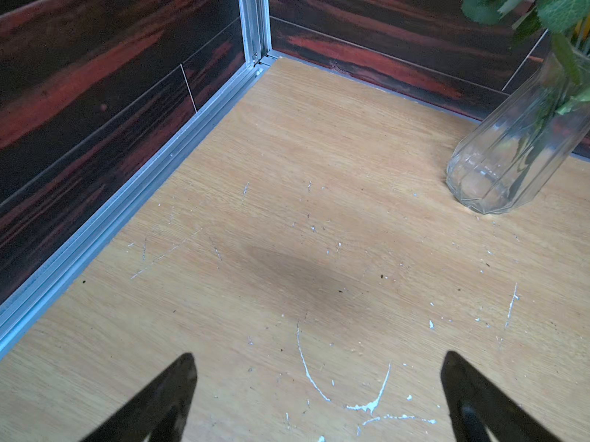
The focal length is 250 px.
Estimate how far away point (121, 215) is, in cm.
32.2
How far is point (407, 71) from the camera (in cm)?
45.4
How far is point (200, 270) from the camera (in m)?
0.268
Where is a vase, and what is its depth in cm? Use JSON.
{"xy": [542, 123], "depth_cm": 23.7}
